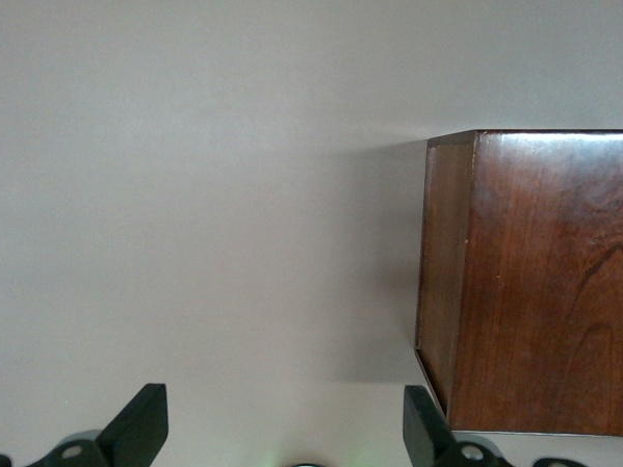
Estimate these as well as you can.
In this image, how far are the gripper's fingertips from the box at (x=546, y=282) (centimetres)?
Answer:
37.3 cm
